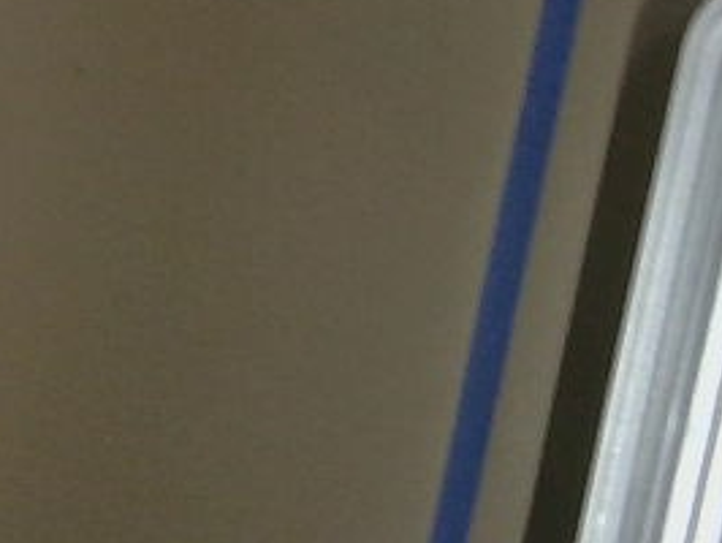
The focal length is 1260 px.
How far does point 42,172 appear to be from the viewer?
0.312 m

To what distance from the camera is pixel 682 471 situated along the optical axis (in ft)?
1.099

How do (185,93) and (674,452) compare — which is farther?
(674,452)

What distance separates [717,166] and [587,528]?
0.326ft

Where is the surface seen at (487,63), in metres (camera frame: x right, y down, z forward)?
(0.032, -0.052, 0.315)

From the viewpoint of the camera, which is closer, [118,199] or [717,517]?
[118,199]

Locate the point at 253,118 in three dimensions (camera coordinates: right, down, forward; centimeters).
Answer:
(-2.7, -3.8, 31.3)

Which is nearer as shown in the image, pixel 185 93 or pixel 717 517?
pixel 185 93

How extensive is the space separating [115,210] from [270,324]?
0.048m

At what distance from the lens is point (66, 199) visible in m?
0.313

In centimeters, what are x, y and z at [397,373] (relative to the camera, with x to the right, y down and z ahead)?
(0.9, 2.6, 32.7)

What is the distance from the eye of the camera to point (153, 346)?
321 mm

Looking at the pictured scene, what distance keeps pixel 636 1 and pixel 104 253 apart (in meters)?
0.148

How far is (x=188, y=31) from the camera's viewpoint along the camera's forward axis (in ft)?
1.012

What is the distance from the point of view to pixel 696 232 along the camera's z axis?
325 mm

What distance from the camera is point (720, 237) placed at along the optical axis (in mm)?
326

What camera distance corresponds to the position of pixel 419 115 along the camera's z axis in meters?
0.316

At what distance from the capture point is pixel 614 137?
321mm

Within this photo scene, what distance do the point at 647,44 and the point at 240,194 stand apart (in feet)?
0.361

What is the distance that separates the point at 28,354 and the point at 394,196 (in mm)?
100

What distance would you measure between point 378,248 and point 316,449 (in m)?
0.054
